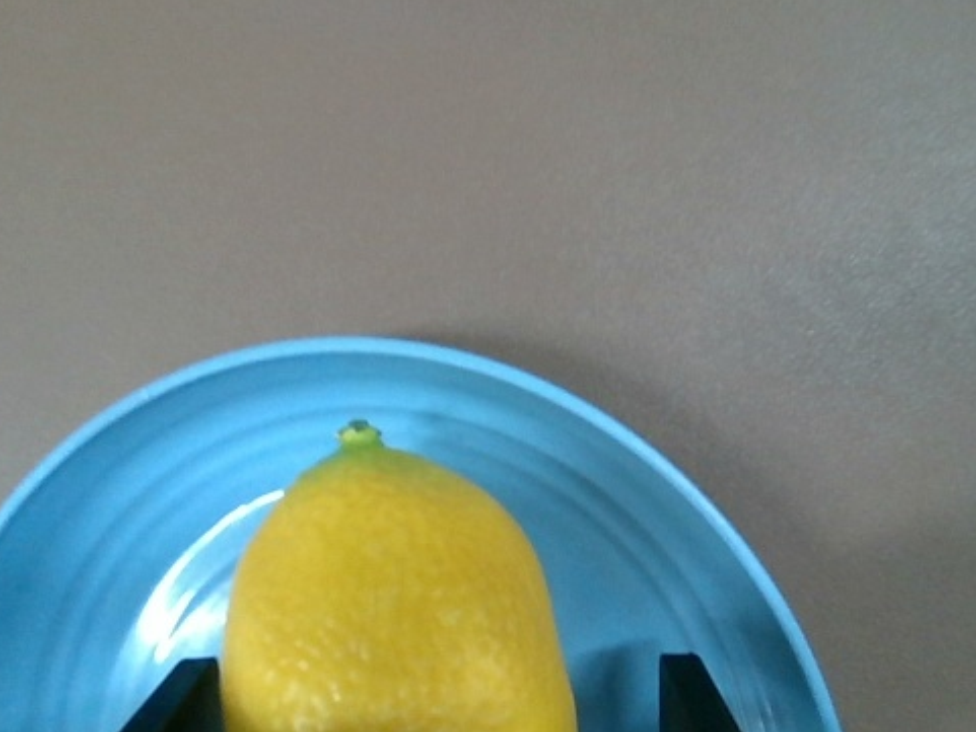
To center on the blue plate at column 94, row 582, the arm must translate left.
The gripper's remaining advance to be level with the blue plate is 0.3 inches.
Along the camera's viewing axis, the lemon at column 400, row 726 is 4.5 inches out.
In the wrist camera image, the vertical offset of the blue plate from the gripper's pointing line is 0.6 inches up.
